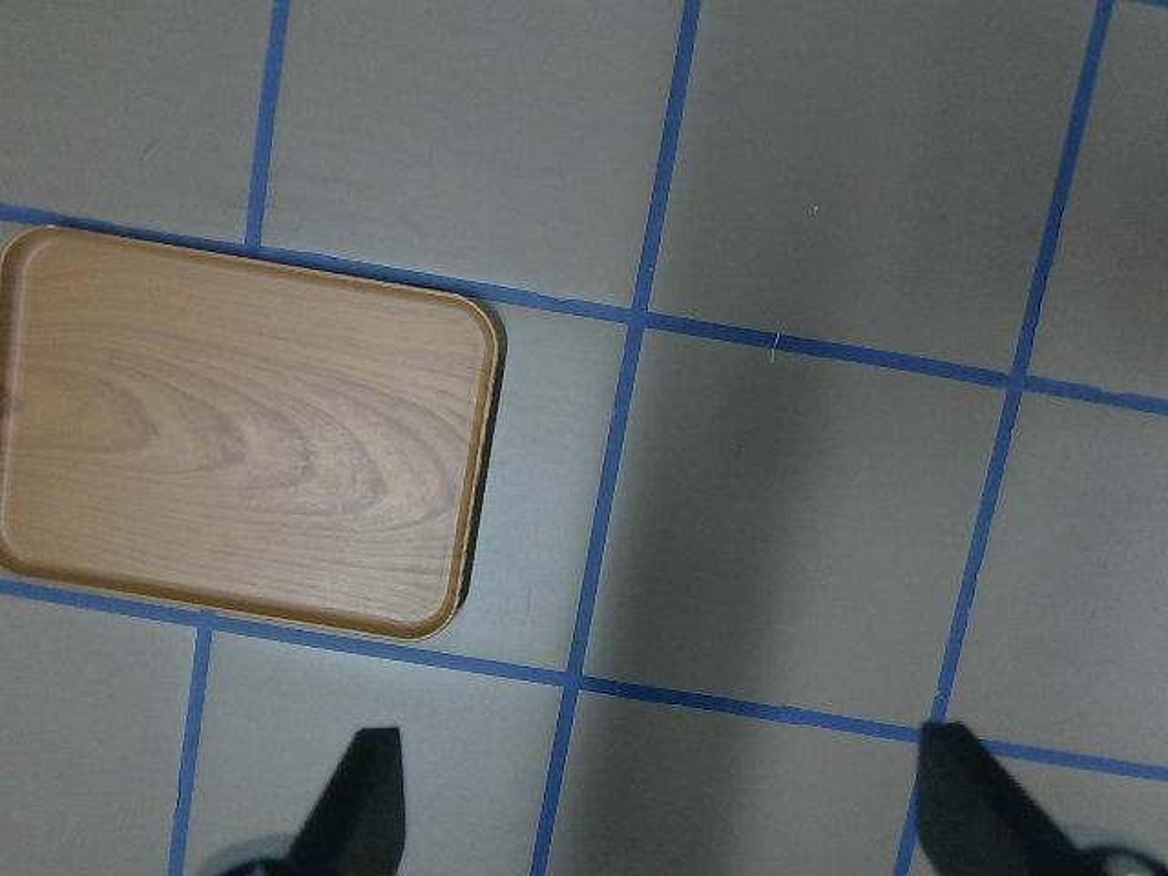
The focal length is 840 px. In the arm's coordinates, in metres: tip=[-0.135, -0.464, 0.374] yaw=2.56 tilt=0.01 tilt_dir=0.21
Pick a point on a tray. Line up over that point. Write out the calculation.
Tray: at (238, 433)
Where the gripper would land: (611, 465)
Gap right in the picture ≈ -0.236 m
Gap up in the picture ≈ 0.023 m
Picture right, in the arm's axes = (cos(yaw), sin(yaw)) = (cos(2.56), sin(2.56)) = (-0.836, 0.549)
Picture up, in the arm's axes = (-sin(yaw), cos(yaw)) = (-0.549, -0.836)
Move = gap right × picture right + gap up × picture up = -0.236 × (-0.836, 0.549) + 0.023 × (-0.549, -0.836) = (0.185, -0.149) m
New position = tip + move = (-0.135, -0.464) + (0.185, -0.149) = (0.050, -0.613) m
Distance to move = √(0.185² + (-0.149)²) = 0.238 m
Lined up already (within 0.02 m)? 0.238 ≥ 0.02, so no
